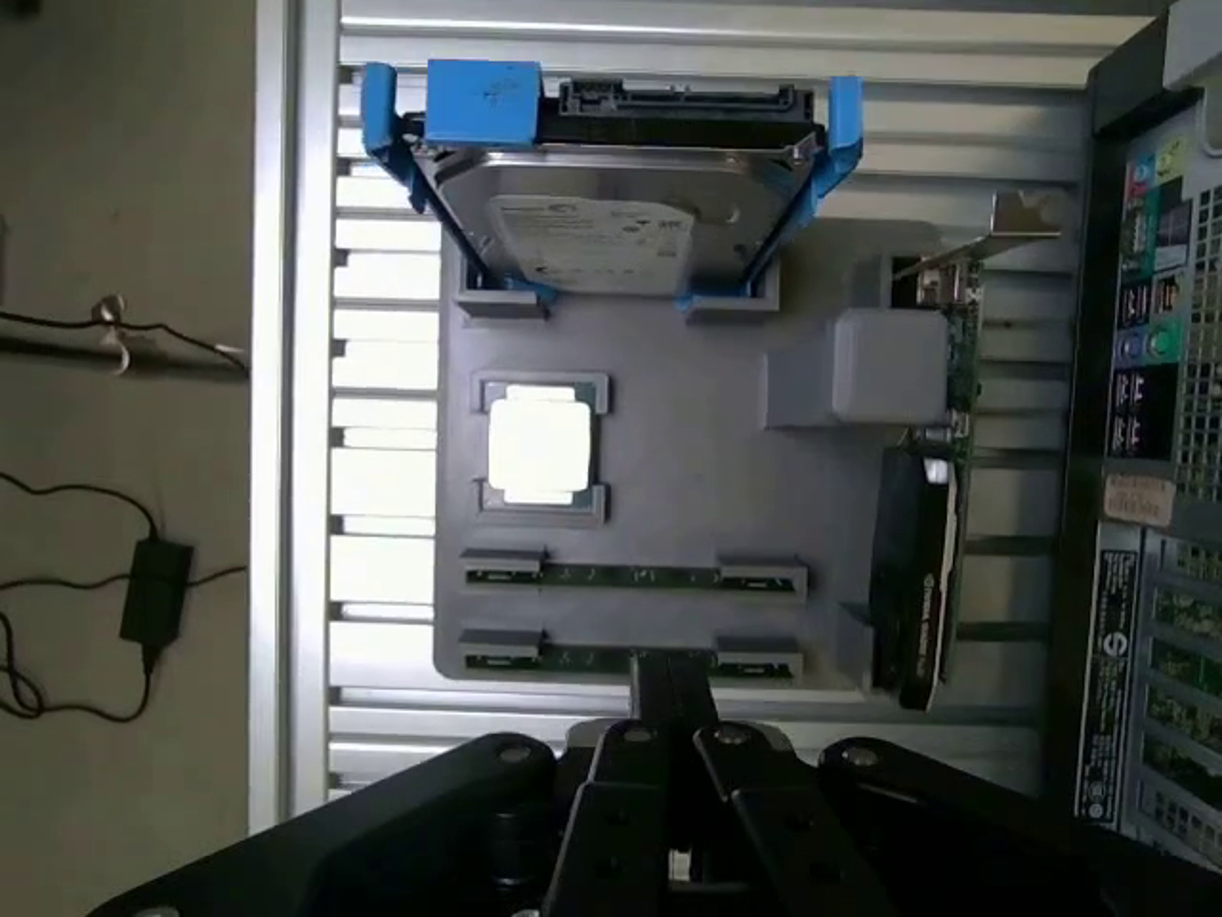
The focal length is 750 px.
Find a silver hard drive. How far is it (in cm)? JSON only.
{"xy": [611, 218], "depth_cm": 22.0}
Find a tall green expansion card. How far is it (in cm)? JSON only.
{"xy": [927, 554], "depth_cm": 25.6}
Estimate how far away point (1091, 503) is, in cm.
31.4
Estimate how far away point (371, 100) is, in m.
0.169
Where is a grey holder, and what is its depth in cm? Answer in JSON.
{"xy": [650, 461], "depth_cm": 32.8}
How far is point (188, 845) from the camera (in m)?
1.242
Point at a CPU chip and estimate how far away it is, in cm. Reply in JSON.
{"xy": [539, 446], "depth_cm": 31.5}
